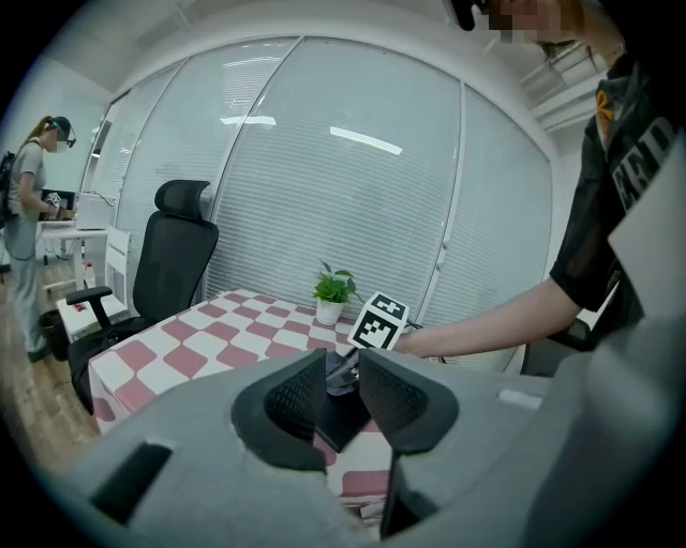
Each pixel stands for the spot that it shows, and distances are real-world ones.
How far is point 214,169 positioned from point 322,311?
33.08 inches

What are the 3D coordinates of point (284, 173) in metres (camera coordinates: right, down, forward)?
(-0.258, -0.436, 0.624)

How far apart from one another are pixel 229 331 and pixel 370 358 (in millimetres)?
431

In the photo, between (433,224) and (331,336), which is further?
(433,224)

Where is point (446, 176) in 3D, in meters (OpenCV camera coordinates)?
(0.505, -0.476, 0.645)

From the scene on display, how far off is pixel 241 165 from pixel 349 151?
508mm

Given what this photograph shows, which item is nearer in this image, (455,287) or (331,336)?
(331,336)

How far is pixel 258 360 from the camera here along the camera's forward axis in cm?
31.1

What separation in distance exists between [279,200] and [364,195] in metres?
0.372

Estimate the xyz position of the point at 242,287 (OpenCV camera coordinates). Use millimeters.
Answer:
(-476, 69, 693)

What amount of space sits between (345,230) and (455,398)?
2.192ft

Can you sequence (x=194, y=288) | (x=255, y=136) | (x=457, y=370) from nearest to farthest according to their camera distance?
(x=457, y=370) → (x=194, y=288) → (x=255, y=136)

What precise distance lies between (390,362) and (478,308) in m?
1.010

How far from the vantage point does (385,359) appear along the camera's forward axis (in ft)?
0.293

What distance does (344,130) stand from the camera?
600 millimetres

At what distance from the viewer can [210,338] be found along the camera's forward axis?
30.9 cm

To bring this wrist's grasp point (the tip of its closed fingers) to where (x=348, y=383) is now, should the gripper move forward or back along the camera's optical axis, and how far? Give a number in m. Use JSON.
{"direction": "forward", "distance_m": 0.143}

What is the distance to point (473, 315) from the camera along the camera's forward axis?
2.483 ft

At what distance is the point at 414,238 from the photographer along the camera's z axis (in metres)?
0.687

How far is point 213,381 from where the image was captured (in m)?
0.054

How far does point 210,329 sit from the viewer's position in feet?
1.112

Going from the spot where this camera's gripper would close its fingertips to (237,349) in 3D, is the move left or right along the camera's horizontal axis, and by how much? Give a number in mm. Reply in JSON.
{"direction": "left", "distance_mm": 255}

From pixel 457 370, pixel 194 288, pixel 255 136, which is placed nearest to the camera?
pixel 457 370

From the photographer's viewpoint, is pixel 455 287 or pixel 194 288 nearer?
pixel 194 288

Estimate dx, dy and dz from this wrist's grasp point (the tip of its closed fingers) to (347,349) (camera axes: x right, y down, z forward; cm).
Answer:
(0.5, 17.7, 34.7)

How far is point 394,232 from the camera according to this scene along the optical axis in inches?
26.82

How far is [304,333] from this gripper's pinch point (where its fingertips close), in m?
0.414
